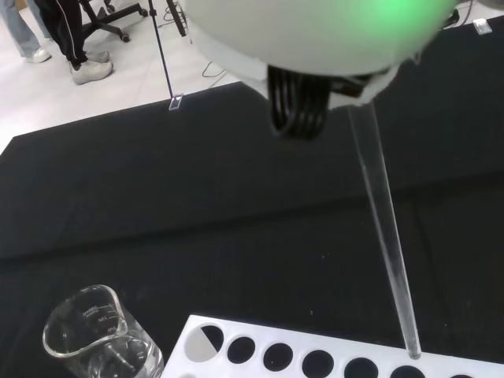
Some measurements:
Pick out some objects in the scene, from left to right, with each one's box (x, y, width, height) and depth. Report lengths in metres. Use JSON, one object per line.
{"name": "glass beaker", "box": [43, 285, 121, 93], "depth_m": 0.449}
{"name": "black office chair", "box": [80, 0, 69, 43], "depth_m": 3.620}

